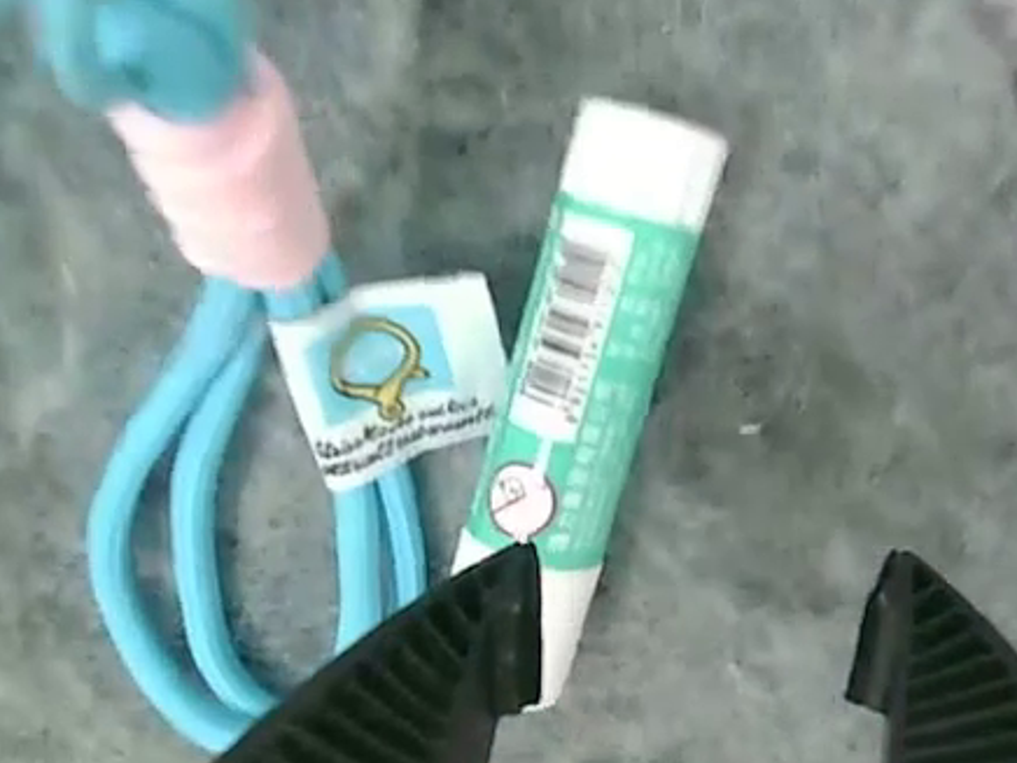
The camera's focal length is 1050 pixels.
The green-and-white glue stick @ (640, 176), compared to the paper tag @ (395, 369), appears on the right side in the image.
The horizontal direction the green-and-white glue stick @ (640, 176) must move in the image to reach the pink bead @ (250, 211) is left.
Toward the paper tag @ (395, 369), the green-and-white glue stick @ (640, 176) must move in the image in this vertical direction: down.
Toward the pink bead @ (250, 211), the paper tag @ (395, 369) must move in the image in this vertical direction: up.
